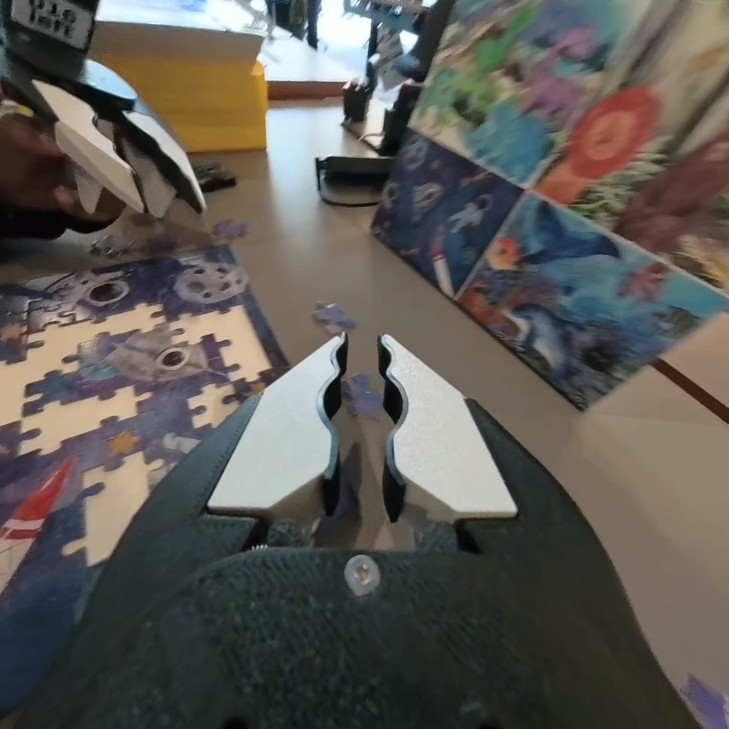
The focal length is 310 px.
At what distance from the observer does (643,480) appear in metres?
0.220

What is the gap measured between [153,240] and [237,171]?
7.58 inches

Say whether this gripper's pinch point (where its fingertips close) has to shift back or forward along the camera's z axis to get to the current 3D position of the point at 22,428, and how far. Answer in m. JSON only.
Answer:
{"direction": "forward", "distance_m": 0.043}

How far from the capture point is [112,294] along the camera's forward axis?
27.1cm

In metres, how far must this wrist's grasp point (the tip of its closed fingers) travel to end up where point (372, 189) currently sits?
0.386

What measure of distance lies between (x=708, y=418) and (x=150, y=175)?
0.508m

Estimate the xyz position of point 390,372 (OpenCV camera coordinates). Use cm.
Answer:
(0.9, 0.3, 10.7)

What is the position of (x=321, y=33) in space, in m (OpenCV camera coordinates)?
(-0.567, -4.316, 3.989)

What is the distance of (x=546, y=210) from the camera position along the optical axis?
241 mm

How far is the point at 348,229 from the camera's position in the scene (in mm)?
380

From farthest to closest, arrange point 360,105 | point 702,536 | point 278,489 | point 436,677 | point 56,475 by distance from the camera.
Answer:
point 360,105 → point 702,536 → point 56,475 → point 278,489 → point 436,677

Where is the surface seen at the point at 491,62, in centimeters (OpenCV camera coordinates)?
(10.3, -24.5, 24.8)

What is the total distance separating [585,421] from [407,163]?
0.299 metres

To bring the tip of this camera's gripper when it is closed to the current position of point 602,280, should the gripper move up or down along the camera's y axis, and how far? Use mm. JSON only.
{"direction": "up", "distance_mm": 47}

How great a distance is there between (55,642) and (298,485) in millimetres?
176

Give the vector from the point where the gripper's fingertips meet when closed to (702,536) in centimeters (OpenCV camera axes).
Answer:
(22.1, 12.7, 4.8)

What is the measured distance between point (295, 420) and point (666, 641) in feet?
0.784

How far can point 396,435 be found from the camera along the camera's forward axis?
8.1 cm

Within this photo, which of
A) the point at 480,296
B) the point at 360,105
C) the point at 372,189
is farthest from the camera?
the point at 360,105

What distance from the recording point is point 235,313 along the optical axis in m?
0.274

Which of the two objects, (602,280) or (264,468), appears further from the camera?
(602,280)

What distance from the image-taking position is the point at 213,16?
1.085 m

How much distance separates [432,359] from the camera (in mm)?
268

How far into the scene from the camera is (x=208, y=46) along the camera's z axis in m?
0.356

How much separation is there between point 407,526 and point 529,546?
142 mm

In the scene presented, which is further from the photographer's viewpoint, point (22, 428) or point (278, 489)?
point (22, 428)

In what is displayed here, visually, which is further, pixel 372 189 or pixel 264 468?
pixel 372 189
